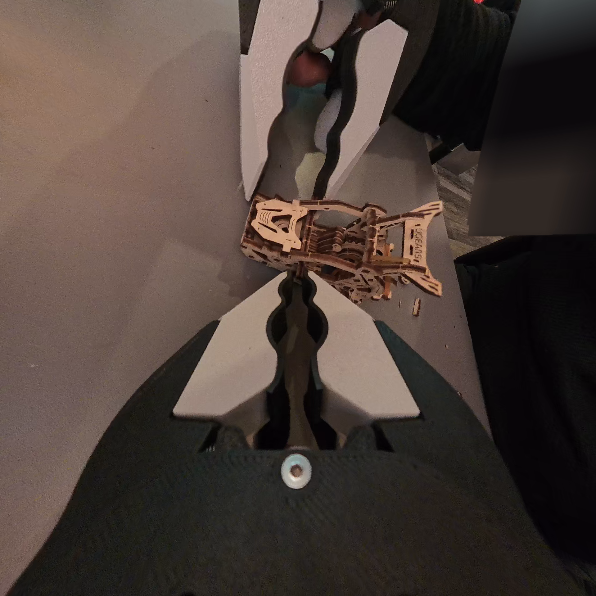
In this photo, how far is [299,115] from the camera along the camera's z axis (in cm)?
21.0

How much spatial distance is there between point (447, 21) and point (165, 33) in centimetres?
24.2

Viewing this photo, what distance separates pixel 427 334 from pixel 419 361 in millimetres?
186

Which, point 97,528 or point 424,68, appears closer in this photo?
point 97,528

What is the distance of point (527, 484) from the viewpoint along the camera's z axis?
240mm

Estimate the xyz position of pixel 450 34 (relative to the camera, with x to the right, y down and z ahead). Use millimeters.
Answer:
(142, -244, 232)

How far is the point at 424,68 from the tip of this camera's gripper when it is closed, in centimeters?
26.7

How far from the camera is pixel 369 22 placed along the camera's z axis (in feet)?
0.448

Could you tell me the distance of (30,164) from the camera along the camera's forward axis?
106mm

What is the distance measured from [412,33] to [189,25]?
145 mm

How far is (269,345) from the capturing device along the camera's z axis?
3.26 inches

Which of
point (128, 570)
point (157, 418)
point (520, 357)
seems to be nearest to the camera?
point (128, 570)

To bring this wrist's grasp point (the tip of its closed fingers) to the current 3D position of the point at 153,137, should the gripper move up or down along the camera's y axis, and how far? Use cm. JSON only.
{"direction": "up", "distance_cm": 7.3}

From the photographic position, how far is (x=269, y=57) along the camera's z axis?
0.116 metres

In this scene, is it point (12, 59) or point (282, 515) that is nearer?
point (282, 515)

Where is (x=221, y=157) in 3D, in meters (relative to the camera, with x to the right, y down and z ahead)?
(-0.048, -0.090, 0.159)

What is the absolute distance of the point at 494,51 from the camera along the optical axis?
0.832 ft

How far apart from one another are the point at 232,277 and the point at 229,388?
0.086 metres

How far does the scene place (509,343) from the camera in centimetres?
25.7

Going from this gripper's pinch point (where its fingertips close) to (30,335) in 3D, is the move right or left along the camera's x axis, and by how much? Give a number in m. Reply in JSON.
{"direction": "left", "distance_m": 0.101}

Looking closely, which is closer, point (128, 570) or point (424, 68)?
point (128, 570)

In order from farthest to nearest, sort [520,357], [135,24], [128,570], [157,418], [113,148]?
[520,357], [135,24], [113,148], [157,418], [128,570]

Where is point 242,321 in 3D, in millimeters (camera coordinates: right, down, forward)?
(-21, 9, 94)

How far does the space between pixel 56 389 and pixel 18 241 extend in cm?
6.0

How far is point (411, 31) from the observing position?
12.8 centimetres

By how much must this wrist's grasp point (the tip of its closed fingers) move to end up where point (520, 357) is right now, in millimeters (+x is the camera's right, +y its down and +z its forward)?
(218, 74, 94)

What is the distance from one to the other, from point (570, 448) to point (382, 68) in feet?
1.024
